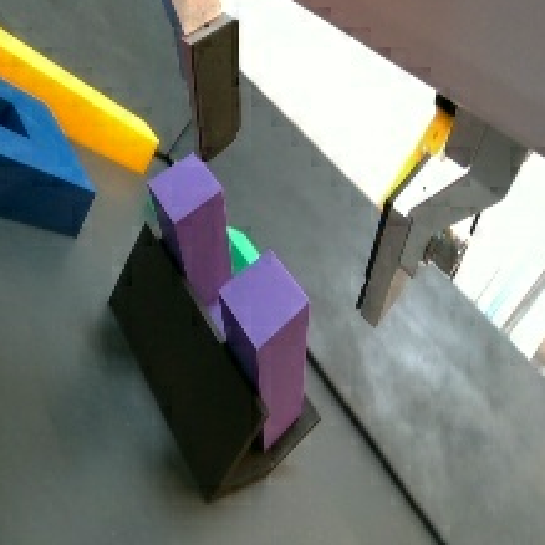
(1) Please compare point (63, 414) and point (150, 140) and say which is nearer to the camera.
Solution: point (63, 414)
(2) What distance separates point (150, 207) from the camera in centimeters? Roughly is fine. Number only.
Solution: 41
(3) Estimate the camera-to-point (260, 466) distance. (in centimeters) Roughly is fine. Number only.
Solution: 23
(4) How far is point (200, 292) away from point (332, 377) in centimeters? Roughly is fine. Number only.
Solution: 22
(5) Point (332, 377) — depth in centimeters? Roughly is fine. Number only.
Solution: 41
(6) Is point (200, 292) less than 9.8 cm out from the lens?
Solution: no
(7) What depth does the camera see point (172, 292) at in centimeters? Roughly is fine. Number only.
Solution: 22
